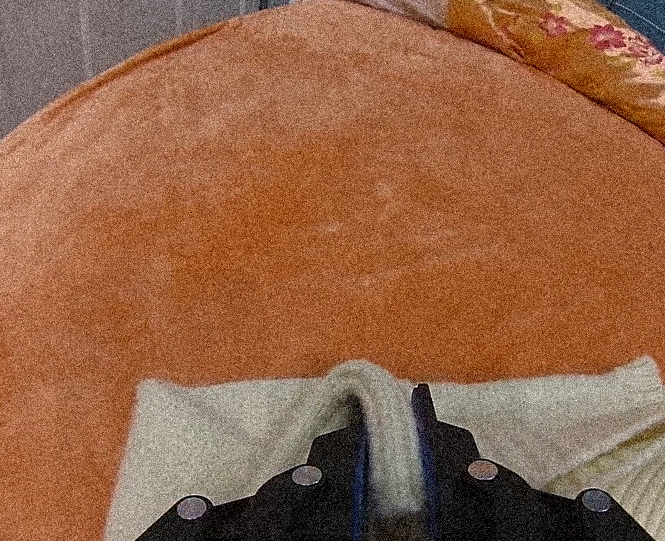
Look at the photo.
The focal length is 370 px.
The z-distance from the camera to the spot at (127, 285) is 14.9 cm.
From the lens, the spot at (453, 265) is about 18.3 cm away.
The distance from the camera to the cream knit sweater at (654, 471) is 10.2 cm.
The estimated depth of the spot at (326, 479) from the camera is 7.1 cm.
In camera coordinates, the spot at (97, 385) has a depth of 11.7 cm.
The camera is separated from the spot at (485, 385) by 12.6 cm.
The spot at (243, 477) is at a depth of 9.7 cm.
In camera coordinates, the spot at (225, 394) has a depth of 11.7 cm.
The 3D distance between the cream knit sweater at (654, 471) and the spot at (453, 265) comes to 14.7 cm.
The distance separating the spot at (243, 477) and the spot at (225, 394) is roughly 2.9 cm.
